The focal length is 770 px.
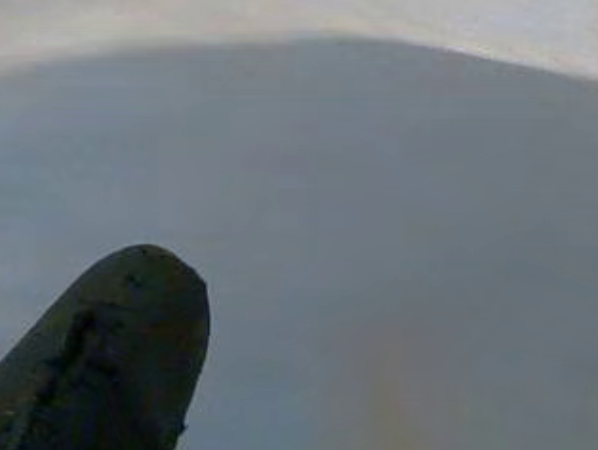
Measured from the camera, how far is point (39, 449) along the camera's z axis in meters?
0.07

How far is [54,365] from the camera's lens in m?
0.07

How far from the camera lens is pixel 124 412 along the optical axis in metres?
0.08

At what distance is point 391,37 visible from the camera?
695 millimetres

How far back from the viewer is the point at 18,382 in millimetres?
71

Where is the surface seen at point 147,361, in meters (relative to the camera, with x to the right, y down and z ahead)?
(-0.016, 0.015, 0.085)

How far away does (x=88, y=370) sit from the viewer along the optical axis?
0.08 meters

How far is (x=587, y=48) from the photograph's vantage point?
2.068 ft

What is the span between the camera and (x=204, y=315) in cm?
10.5

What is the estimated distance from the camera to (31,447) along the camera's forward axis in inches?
2.61
